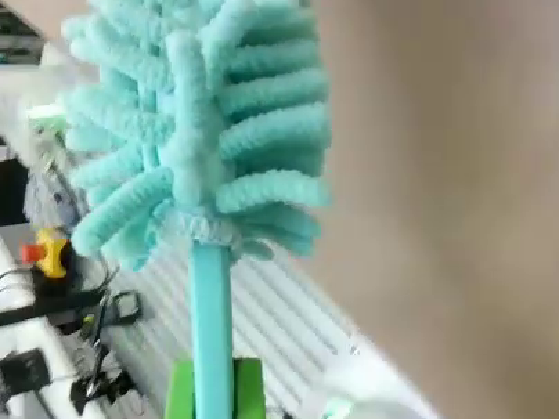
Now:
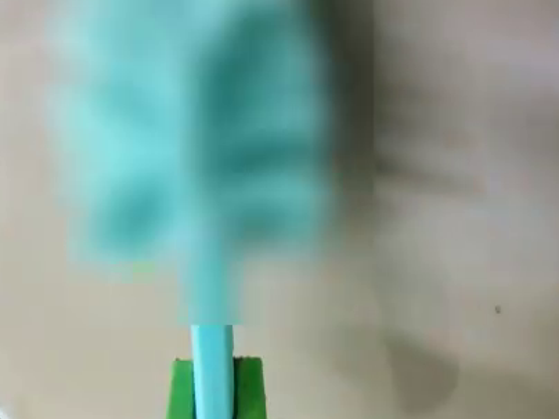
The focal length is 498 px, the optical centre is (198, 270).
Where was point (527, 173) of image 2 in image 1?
out of view
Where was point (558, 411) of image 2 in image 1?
out of view
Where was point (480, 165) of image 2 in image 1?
out of view
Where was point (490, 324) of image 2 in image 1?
out of view
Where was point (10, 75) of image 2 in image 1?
out of view
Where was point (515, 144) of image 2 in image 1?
out of view
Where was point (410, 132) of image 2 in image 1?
out of view
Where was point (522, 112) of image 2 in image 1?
out of view
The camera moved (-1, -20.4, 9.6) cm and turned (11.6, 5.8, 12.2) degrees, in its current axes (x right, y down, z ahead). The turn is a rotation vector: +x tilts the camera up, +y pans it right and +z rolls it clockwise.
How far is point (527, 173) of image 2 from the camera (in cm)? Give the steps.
In image 1: out of view, so can't triangulate
Depth: about 13.3 cm
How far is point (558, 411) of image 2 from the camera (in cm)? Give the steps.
In image 1: out of view, so can't triangulate
Depth: about 13.6 cm
